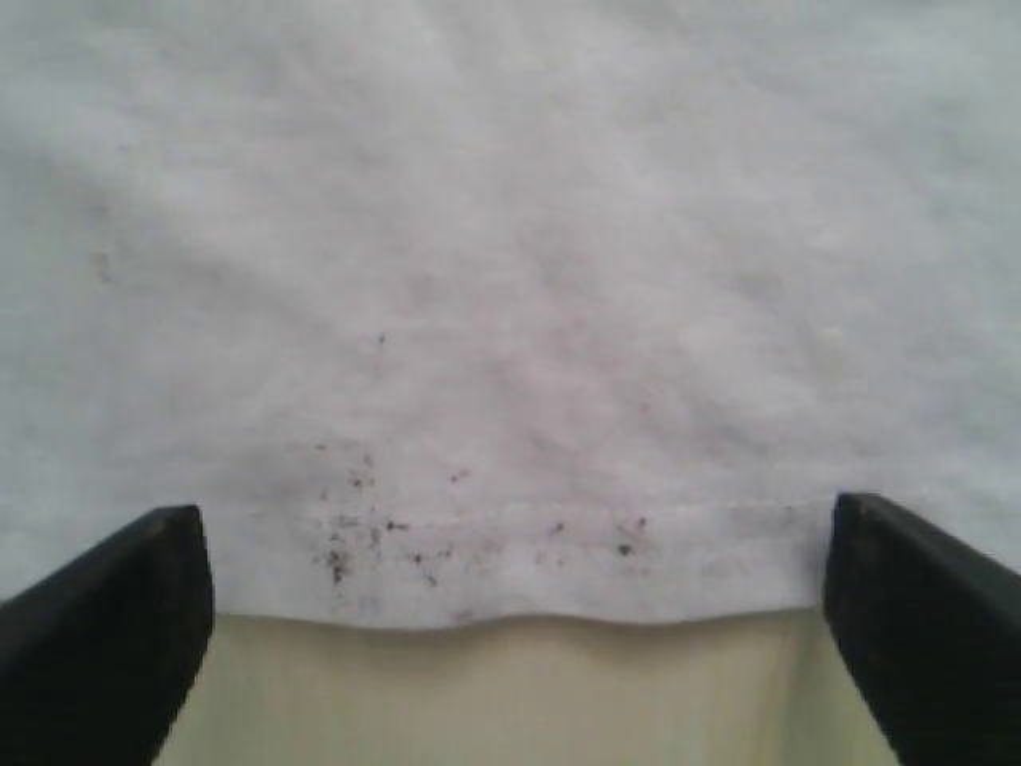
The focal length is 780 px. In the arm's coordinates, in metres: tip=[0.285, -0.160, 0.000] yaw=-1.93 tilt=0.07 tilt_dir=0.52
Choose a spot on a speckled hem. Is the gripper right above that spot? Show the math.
Speckled hem: pixel (479, 559)
Where the gripper would land: (521, 509)
Gap right in the picture ≈ -0.008 m
Gap up in the picture ≈ -0.008 m
Picture right, in the arm's axes = (cos(yaw), sin(yaw)) = (cos(-1.93), sin(-1.93)) = (-0.352, -0.936)
Picture up, in the arm's axes = (-sin(yaw), cos(yaw)) = (0.936, -0.352)
Move = gap right × picture right + gap up × picture up = -0.008 × (-0.352, -0.936) + (-0.008) × (0.936, -0.352) = (-0.005, 0.010) m
Target = tip + move = (0.285, -0.160) + (-0.005, 0.010) = (0.280, -0.150) m
Distance to move = √((-0.005)² + 0.010²) = 0.011 m
Lined up (within 0.02 m)? 0.011 < 0.02, so yes
